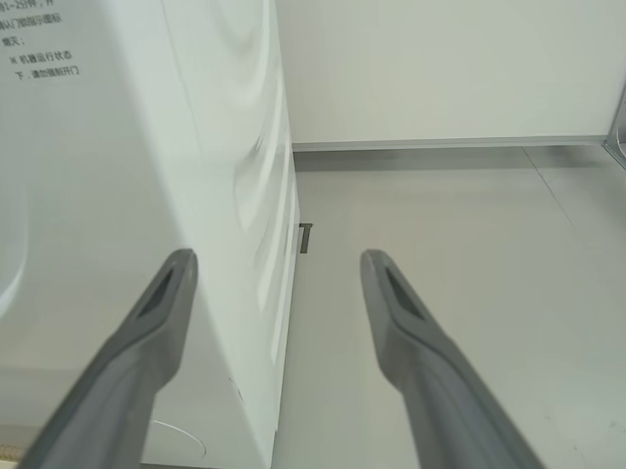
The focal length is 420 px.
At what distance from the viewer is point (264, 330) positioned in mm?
389

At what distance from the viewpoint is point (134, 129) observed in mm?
168

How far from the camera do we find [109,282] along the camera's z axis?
22.8 cm

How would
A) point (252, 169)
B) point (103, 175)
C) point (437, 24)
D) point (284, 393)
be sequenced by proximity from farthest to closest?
1. point (437, 24)
2. point (284, 393)
3. point (252, 169)
4. point (103, 175)

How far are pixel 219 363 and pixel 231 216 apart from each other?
3.92 inches

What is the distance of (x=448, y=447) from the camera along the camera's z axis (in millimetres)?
64

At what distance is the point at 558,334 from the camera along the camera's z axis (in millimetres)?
546

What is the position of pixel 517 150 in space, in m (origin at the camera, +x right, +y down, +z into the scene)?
(0.406, -0.171, 0.889)

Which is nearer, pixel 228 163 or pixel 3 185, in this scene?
pixel 3 185

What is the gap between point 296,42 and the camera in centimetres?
67.9

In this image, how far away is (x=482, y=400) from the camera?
0.230ft

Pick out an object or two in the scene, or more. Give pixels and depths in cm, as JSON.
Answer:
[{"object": "white washing machine", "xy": [127, 173], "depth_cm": 18.1}, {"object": "white wall panel", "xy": [441, 29], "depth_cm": 66.2}]

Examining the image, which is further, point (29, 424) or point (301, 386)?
point (301, 386)

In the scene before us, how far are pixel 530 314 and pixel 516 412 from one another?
14.5 centimetres

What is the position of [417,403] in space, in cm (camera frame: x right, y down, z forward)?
(1.8, 2.9, 7.6)

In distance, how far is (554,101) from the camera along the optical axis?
2.410ft

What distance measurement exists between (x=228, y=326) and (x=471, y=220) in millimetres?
553

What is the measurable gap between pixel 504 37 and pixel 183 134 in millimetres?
638
